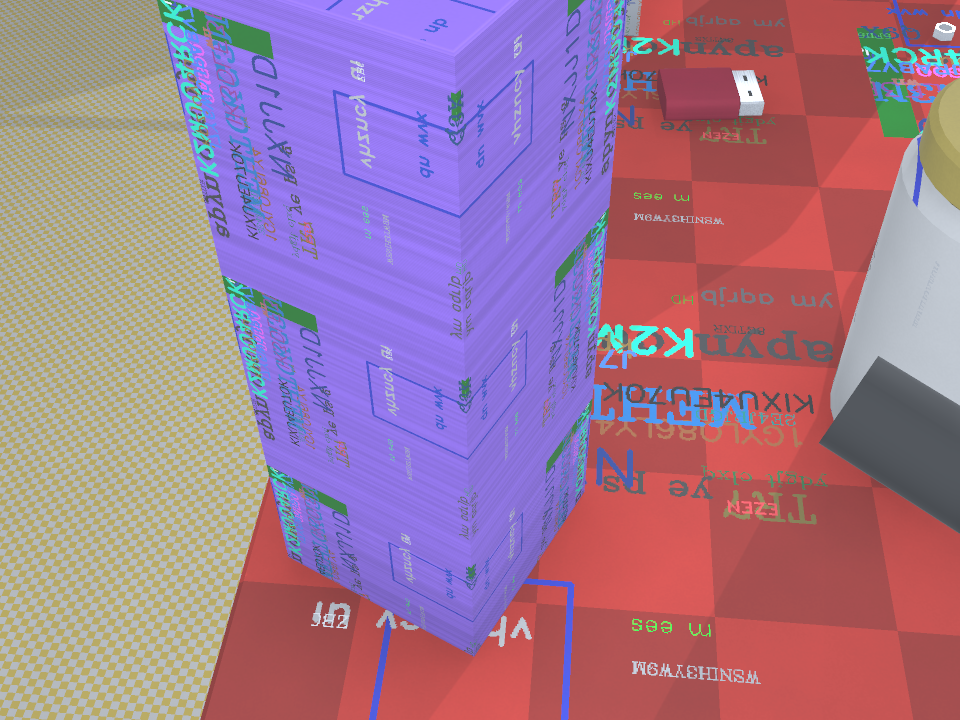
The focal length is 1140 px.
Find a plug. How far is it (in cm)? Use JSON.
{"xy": [708, 93], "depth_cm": 53.5}
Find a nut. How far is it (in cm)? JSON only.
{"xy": [944, 31], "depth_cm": 58.3}
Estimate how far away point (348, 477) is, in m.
0.315
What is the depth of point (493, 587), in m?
0.336
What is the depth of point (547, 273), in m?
0.277
